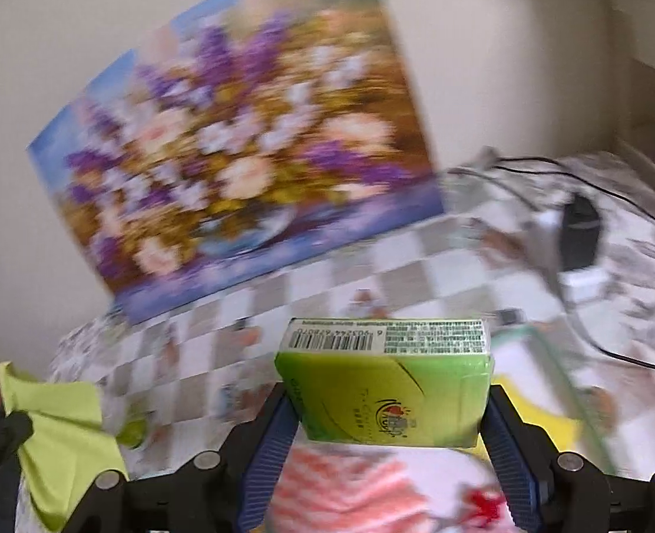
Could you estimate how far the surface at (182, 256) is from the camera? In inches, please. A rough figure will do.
21
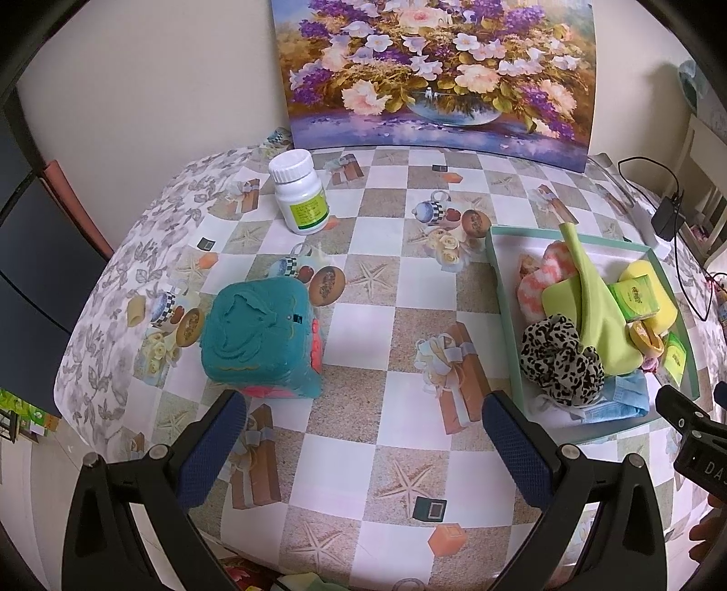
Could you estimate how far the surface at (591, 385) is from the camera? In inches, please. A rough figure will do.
6
